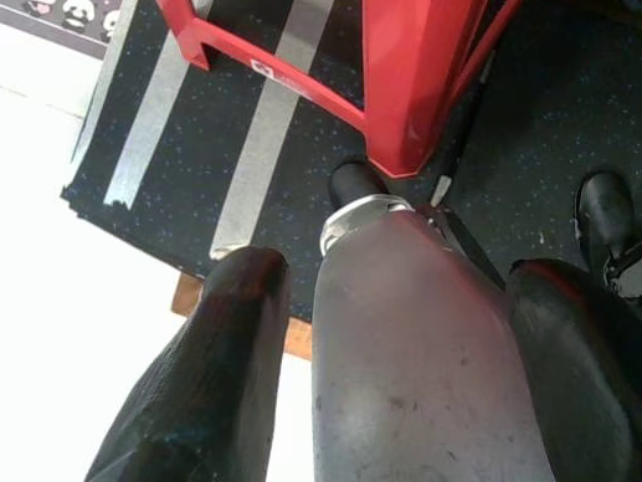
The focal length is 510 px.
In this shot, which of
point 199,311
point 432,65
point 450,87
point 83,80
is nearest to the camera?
point 199,311

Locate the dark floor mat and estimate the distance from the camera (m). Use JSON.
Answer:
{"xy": [327, 163], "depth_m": 0.642}

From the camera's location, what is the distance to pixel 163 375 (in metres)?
0.07

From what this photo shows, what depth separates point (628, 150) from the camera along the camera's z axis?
0.61 meters

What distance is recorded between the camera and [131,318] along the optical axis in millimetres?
781

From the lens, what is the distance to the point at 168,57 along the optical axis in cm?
64.2

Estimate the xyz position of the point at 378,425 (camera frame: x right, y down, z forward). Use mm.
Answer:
(12, 40, 110)

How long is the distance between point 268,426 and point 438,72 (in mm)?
310

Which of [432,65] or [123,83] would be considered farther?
[123,83]

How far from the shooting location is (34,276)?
2.559 ft

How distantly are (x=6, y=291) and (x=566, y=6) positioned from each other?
881 mm

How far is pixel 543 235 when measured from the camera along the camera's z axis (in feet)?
2.09

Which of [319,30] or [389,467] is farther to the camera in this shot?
[319,30]

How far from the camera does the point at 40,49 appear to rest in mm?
757

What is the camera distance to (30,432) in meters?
0.81

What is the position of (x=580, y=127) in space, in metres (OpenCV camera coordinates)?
(0.333, -0.145, 0.616)

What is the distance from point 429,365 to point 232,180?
0.56 metres

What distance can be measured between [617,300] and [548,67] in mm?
625
